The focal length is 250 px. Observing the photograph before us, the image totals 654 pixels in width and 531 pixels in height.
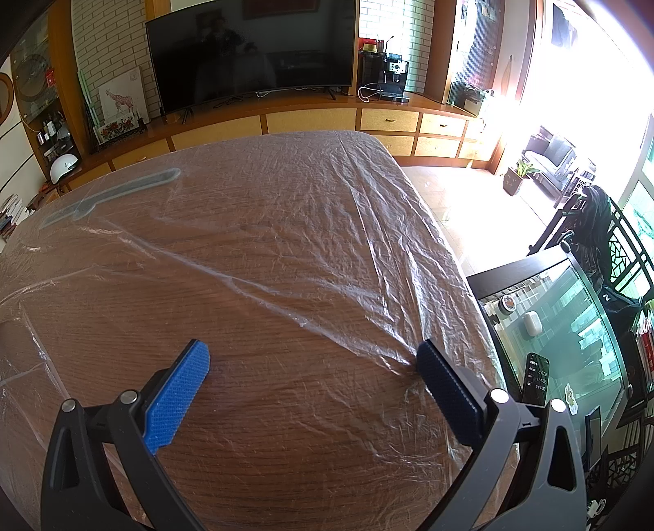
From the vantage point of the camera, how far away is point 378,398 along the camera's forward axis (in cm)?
10.3

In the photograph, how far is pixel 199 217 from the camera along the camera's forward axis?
0.17 meters

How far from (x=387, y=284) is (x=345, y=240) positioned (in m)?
0.04

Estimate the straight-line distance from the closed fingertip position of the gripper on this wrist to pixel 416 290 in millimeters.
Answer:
64

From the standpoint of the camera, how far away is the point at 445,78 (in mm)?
1344

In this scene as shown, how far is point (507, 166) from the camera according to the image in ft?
5.44

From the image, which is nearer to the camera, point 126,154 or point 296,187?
point 296,187

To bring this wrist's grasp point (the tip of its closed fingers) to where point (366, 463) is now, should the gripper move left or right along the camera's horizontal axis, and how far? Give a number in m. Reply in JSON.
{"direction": "right", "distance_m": 0.020}

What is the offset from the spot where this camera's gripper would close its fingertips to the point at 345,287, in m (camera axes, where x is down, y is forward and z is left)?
(-0.030, 0.009, -0.015)

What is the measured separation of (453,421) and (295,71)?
175.0cm

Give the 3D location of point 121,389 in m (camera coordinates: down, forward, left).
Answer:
(0.062, 0.097, 0.107)

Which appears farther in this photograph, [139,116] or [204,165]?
[139,116]

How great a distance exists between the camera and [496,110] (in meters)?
1.34

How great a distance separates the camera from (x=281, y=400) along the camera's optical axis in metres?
0.10

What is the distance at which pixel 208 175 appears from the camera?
0.687ft

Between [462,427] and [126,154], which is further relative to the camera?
[126,154]

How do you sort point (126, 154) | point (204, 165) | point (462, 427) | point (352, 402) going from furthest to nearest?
point (126, 154) > point (204, 165) > point (352, 402) > point (462, 427)

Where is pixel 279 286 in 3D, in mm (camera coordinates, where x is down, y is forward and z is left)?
(6, 138, 20)

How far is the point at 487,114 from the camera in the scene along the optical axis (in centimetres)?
137.6

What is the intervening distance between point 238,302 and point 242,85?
1.67 m

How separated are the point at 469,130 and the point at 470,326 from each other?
7.066 feet

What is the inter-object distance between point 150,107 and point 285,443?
2154 mm

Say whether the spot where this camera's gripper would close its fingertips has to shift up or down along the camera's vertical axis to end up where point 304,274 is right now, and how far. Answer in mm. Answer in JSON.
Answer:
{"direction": "up", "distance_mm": 37}

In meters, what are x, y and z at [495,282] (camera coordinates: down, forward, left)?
(0.014, 0.404, -0.350)

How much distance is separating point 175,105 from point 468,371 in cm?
182.1

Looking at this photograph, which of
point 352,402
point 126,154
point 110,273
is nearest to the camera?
point 352,402

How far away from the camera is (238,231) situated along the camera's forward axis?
6.46 inches
